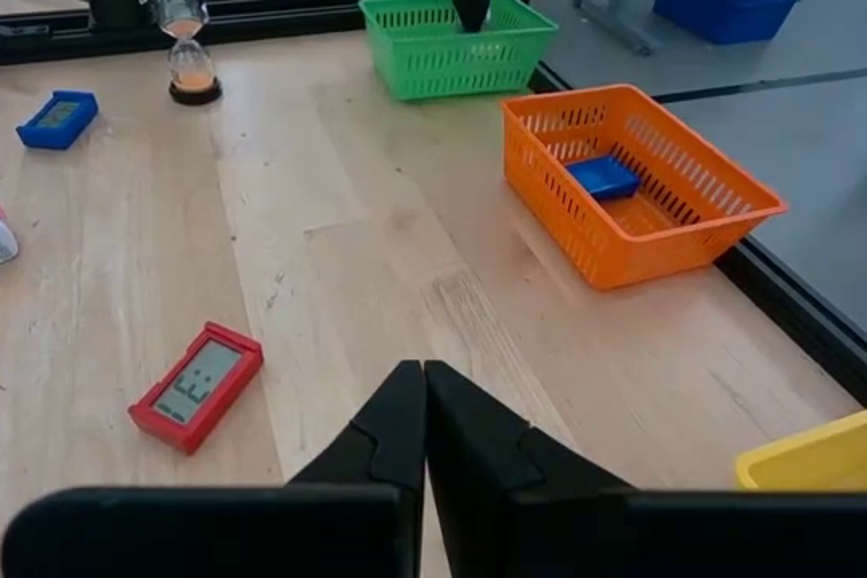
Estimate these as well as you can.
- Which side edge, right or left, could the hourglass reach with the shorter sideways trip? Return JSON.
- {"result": "left"}
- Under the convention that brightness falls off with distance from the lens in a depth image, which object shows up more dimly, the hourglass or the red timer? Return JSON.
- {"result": "the hourglass"}
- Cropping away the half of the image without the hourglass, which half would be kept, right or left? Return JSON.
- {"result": "left"}
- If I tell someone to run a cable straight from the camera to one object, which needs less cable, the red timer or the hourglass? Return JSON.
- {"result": "the red timer"}
